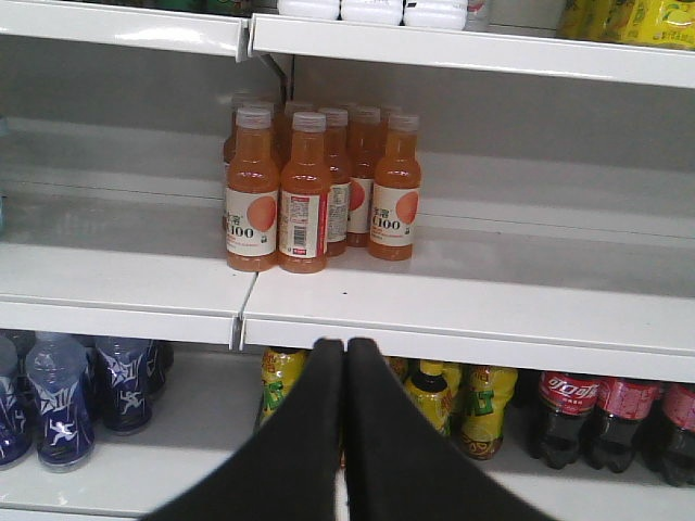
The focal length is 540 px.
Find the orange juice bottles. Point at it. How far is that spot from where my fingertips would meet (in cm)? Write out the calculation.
Where the fingertips would meet: pixel (345, 378), depth ≈ 12.0 cm
Orange juice bottles: pixel (315, 190), depth ≈ 64.7 cm
Ahead = object depth − fingertip depth = 64.7 − 12.0 = 52.7 cm
Right of the fingertips ≈ -3.6 cm
Down from the fingertips ≈ -9.5 cm
Distance = √(ahead² + right² + down²) = √(52.7² + (-3.6)² + (-9.5)²) = 53.7 cm
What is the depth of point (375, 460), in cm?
7.2
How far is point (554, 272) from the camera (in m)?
0.758
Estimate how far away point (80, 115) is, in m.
0.843
